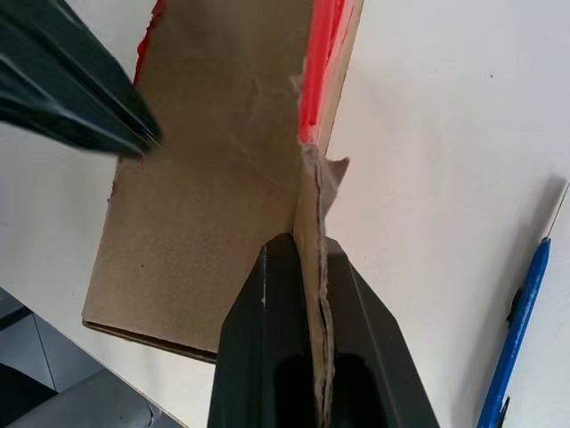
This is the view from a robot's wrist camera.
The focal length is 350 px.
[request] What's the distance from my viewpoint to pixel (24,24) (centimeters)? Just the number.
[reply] 7.5
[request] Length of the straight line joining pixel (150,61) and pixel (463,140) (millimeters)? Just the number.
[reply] 164
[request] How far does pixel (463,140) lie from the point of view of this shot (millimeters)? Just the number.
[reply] 193
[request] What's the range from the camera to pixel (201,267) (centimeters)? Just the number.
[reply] 10.5
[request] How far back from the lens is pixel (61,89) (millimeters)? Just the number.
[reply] 80
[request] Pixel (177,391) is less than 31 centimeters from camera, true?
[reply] Yes
